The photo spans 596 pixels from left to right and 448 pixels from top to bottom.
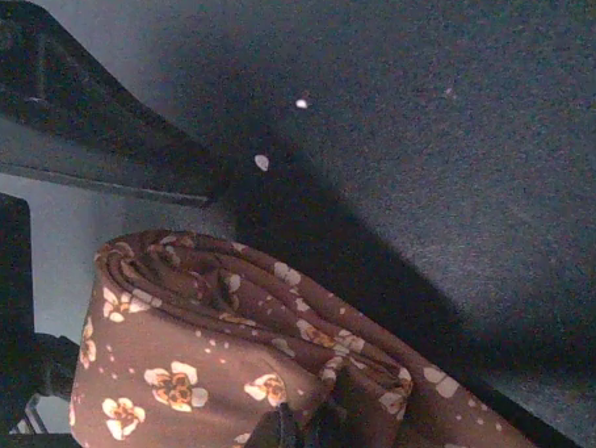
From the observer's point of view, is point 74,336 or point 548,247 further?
point 74,336

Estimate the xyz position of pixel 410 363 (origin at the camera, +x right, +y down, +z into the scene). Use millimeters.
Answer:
(20, 25, 92)

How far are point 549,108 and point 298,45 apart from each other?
0.165 ft

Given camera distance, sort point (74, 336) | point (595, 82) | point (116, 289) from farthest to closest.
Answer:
point (74, 336), point (116, 289), point (595, 82)

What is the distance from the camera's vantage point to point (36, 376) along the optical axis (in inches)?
6.44

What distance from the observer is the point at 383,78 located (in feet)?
0.300

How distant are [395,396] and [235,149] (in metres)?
0.067

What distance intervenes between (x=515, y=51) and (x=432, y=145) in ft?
0.060

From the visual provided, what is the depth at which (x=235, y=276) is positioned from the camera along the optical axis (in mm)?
105

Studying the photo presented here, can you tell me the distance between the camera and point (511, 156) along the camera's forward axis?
0.255 ft

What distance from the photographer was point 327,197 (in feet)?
0.344

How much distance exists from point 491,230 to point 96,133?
7.7 centimetres

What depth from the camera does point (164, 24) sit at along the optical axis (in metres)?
0.135

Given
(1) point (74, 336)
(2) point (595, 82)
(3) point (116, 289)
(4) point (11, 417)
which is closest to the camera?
(2) point (595, 82)

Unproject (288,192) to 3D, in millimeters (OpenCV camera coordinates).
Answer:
(-2, -7, 112)

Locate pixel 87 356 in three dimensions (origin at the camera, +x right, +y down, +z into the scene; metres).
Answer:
(-0.042, 0.026, 0.100)

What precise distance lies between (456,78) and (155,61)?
0.291 ft

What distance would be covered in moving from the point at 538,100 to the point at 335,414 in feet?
0.192

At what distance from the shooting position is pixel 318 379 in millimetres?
86

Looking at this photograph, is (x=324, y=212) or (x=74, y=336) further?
(x=74, y=336)

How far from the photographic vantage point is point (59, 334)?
0.767 ft

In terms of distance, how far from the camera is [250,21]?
0.113 meters

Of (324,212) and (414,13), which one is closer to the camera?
(414,13)
